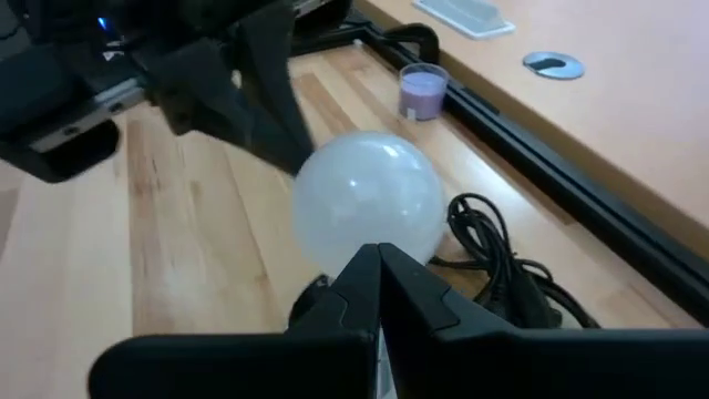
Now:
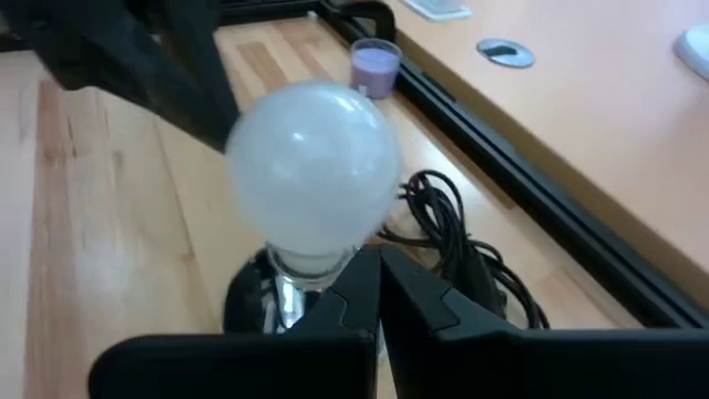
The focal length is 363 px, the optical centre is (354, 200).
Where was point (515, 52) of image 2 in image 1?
[563, 64]
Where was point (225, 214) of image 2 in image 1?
[291, 237]
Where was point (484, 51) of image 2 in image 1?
[531, 65]
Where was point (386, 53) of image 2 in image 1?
[433, 76]
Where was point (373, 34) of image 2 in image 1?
[418, 57]
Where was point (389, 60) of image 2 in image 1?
[436, 82]
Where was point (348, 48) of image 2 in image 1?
[395, 73]
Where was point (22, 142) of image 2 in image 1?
[117, 178]
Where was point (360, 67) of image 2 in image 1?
[408, 91]
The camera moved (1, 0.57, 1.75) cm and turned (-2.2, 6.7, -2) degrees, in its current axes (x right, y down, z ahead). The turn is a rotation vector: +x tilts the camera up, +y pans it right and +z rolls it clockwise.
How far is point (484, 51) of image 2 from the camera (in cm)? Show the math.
In image 1: (531, 65)
Lens distortion: small
With the camera's turn undone = (531, 65) rotated by (2.2, -6.7, 2) degrees = (488, 61)
Shift in y = 61 − 51 = 10 px
Pixels from centre = 61 − 200 = -139 px
Depth = (focal length × move down − pixels from centre × move ahead) / shift = (363 × 0.57 − (-139) × 1.75) / 10 = (206.91 − (-243.25)) / 10 = 450.16 / 10 = 45.0 cm
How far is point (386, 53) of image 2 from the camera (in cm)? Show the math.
In image 1: (433, 76)
Lens distortion: small
With the camera's turn undone = (433, 76) rotated by (2.2, -6.7, 2) degrees = (395, 65)
Shift in y = 65 − 53 = 12 px
Pixels from centre = 65 − 200 = -135 px
Depth = (focal length × move down − pixels from centre × move ahead) / shift = (363 × 0.57 − (-135) × 1.75) / 12 = (206.91 − (-236.25)) / 12 = 443.16 / 12 = 36.9 cm
